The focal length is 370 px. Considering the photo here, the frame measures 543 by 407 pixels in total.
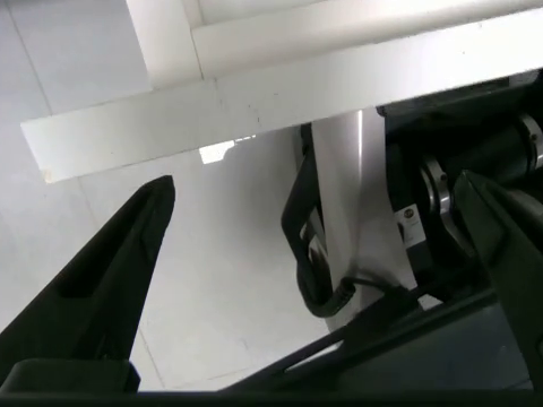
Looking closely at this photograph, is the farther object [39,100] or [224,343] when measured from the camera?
[224,343]

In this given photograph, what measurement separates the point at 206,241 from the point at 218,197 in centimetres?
9.2

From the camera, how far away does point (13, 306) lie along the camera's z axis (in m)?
0.72

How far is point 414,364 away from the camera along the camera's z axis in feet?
0.79

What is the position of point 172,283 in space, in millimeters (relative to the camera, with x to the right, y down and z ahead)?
(-195, 158, 741)

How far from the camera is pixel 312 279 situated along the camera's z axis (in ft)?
1.79

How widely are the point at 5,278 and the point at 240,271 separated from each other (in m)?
0.43

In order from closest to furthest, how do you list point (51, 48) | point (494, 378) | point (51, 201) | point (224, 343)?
point (494, 378), point (51, 48), point (51, 201), point (224, 343)

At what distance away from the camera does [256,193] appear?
748 mm

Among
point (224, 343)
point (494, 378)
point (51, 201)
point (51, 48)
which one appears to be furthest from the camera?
point (224, 343)

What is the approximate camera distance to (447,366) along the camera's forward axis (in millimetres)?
241

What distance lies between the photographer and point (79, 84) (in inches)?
21.34

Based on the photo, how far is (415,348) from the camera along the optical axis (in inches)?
9.38

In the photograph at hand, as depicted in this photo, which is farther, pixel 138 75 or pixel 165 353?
pixel 165 353

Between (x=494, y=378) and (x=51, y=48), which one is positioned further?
(x=51, y=48)

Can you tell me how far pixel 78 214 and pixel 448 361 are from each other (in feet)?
2.20

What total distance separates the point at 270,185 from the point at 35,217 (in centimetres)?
42.8

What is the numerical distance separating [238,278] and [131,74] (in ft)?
1.40

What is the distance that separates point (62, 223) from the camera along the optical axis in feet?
2.29

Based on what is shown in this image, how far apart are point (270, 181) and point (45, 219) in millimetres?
415

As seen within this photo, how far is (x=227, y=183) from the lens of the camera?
741 millimetres

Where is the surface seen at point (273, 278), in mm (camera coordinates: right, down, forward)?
(4, 161, 789)

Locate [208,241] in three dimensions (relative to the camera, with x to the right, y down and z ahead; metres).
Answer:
(-0.125, 0.077, 0.750)
